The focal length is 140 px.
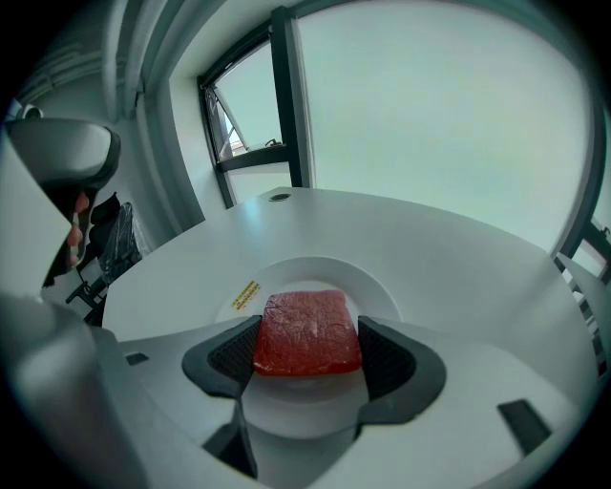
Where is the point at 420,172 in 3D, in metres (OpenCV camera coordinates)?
(0.507, -0.321, 0.504)

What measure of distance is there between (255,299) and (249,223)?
0.198m

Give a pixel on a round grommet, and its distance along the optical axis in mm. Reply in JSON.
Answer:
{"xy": [279, 196], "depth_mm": 429}

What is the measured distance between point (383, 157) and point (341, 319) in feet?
2.397

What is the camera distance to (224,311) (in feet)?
0.413

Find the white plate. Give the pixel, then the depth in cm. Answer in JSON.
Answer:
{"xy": [384, 295], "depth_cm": 12.0}

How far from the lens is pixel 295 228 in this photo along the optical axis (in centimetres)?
25.5

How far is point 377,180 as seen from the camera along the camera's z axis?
25.05 inches

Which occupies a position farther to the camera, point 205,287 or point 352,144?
point 352,144

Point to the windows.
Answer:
(430, 115)

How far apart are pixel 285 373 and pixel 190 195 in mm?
1603

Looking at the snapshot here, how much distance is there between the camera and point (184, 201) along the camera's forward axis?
123.7 centimetres

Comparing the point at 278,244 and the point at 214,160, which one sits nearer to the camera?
the point at 278,244

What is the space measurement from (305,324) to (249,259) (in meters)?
0.134

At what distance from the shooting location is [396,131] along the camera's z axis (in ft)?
1.526

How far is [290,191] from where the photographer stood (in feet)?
1.511

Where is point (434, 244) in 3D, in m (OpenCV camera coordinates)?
(0.198, 0.001, 0.180)

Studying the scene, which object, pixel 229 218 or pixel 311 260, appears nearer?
pixel 311 260

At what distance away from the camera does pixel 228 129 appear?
3.432 ft

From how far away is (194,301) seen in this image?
14.1 cm
